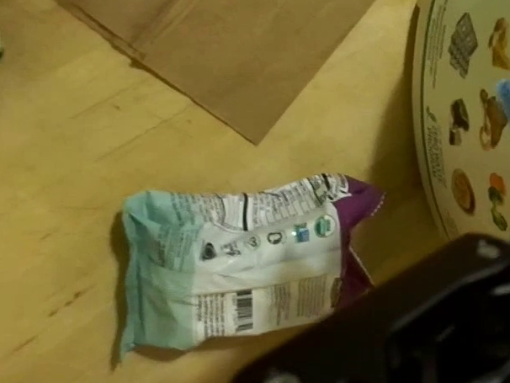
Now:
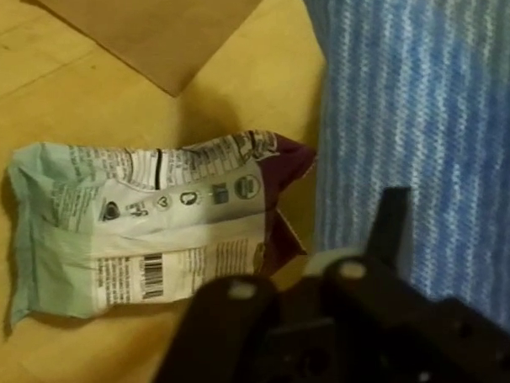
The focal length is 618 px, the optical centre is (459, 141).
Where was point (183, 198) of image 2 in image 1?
[270, 238]
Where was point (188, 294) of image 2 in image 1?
[274, 326]
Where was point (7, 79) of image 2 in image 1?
[118, 135]
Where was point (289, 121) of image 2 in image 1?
[356, 164]
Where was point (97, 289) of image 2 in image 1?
[196, 323]
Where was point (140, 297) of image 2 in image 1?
[233, 330]
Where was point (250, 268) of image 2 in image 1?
[328, 302]
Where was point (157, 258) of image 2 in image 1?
[248, 294]
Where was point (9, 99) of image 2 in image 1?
[119, 153]
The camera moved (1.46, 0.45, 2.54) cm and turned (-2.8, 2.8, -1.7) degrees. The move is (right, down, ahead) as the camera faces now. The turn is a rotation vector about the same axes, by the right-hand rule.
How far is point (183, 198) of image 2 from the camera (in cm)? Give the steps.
Same point in image 1: (270, 238)
Lens distortion: small
With the camera's turn undone = (270, 238) rotated by (2.8, -2.8, 1.7) degrees = (235, 202)
Shift in x = 235 - 183 = 52 px
Pixels from centre = 235 - 459 = -224 px
Depth = (focal length × move right - pixels from centre × move ahead) / shift = (618 × 1.46 - (-224) × 2.54) / 52 = (902.28 - (-568.96)) / 52 = 1471.24 / 52 = 28.3 cm
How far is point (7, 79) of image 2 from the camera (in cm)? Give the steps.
Same point in image 1: (118, 135)
Lens distortion: small
With the camera's turn undone = (118, 135) rotated by (2.8, -2.8, 1.7) degrees = (77, 93)
Shift in x = 77 - 7 = 70 px
Pixels from centre = 77 - 459 = -382 px
Depth = (focal length × move right - pixels from centre × move ahead) / shift = (618 × 1.46 - (-382) × 2.54) / 70 = (902.28 - (-970.28)) / 70 = 1872.56 / 70 = 26.8 cm
